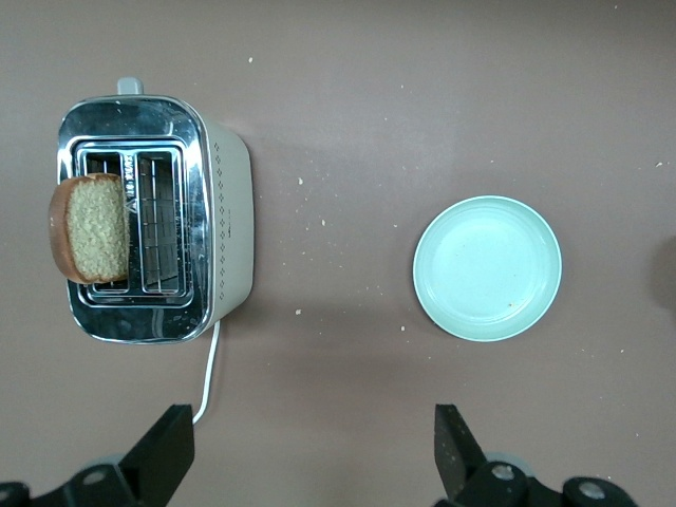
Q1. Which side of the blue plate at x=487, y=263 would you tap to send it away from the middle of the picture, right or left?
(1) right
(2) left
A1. 2

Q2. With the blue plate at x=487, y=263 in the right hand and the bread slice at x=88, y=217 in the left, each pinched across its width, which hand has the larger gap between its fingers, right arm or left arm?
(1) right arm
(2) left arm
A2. 1

